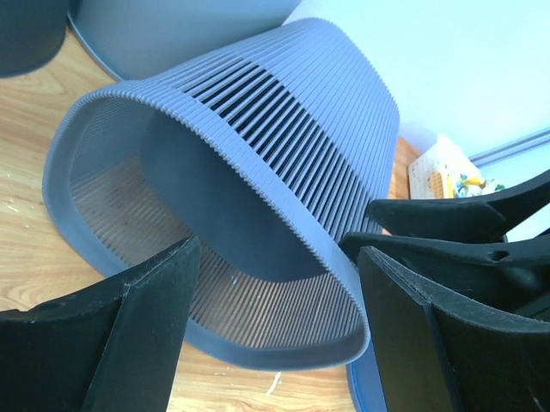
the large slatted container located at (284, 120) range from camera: 216 millimetres
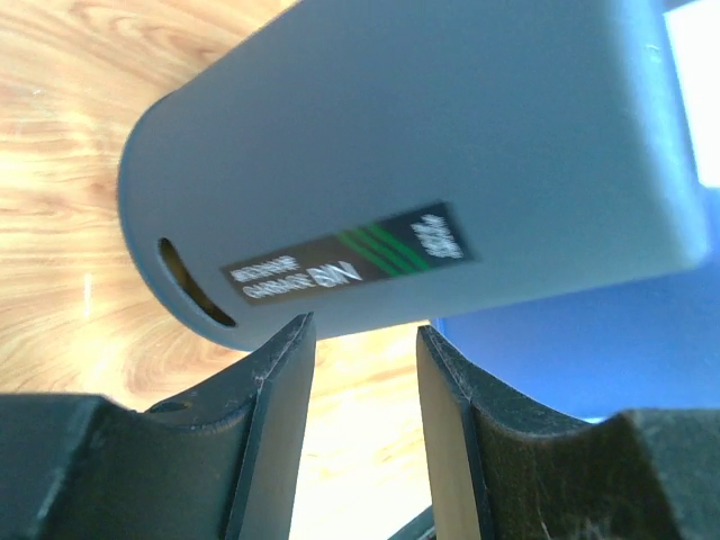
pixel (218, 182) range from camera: 196 millimetres
